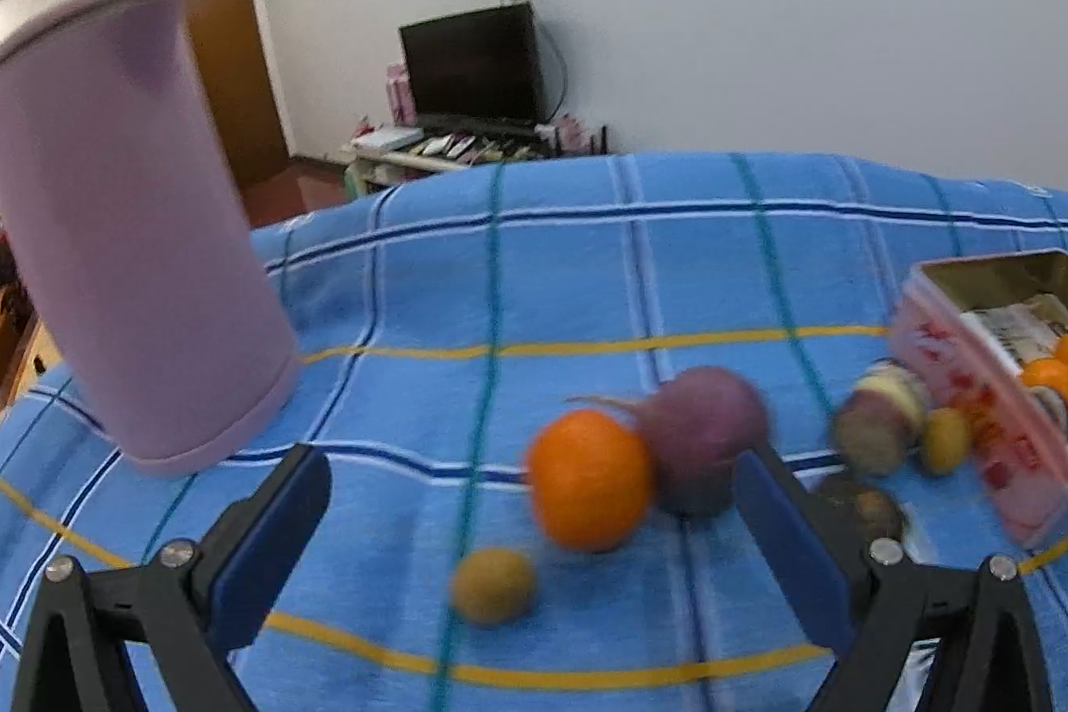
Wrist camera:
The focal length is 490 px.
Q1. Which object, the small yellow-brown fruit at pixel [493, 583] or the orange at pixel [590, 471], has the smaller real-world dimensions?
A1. small yellow-brown fruit

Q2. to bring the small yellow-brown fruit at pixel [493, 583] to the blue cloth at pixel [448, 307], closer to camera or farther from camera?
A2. farther

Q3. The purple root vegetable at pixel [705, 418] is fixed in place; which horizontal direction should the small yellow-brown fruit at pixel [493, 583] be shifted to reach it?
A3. right

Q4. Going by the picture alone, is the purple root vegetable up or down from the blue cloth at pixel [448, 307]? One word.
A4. down

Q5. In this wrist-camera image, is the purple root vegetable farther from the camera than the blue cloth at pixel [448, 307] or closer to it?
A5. closer

